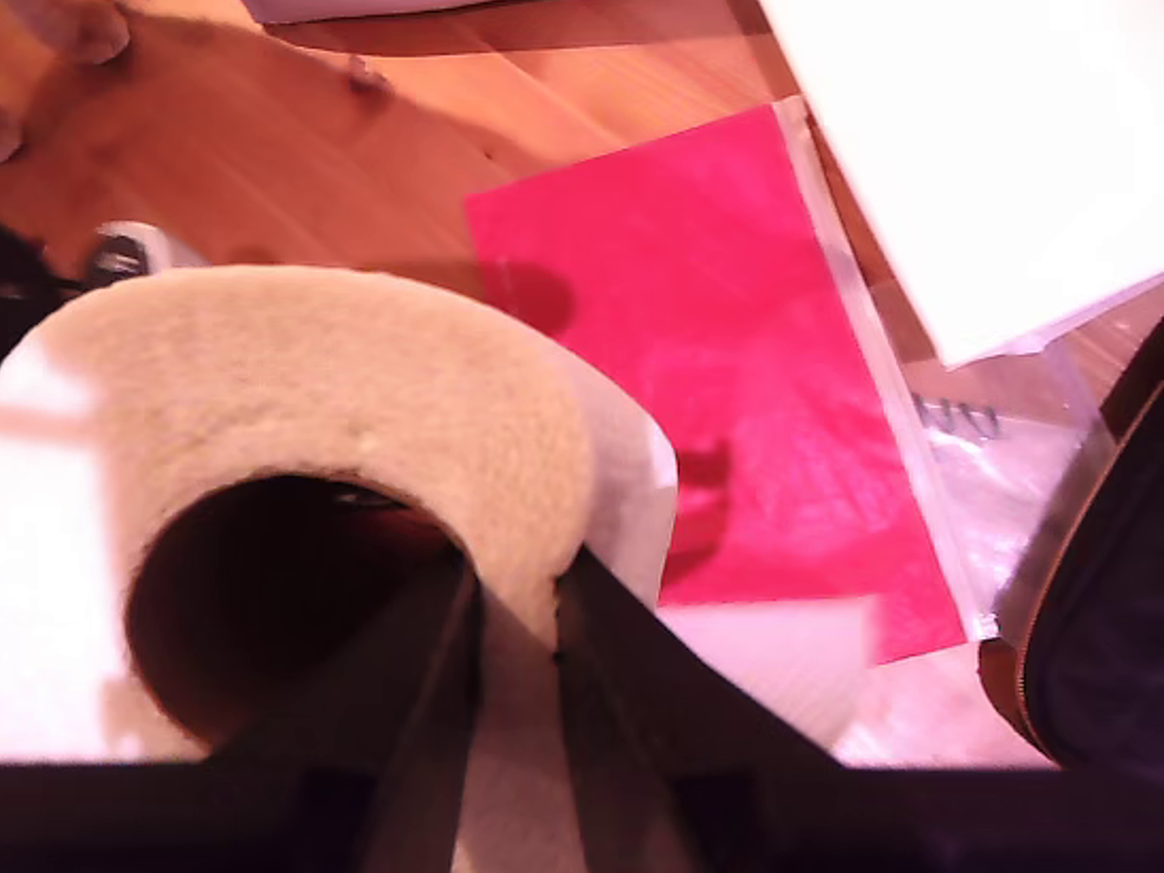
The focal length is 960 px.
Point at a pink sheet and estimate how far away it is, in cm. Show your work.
Position in the image: (676, 241)
Endpoints: (615, 156), (779, 601)
Size in pixels = √((779 - 615)² + (601 - 156)²) = 474 px
True size ≈ 22.3 cm
Depth = focal length · true size / size in pixels = 960 · 22.3 / 474 = 45.2 cm
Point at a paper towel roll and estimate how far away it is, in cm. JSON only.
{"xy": [179, 385], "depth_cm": 11.0}
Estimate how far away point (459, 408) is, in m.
0.108
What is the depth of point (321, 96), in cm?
52.1
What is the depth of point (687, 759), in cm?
7.7
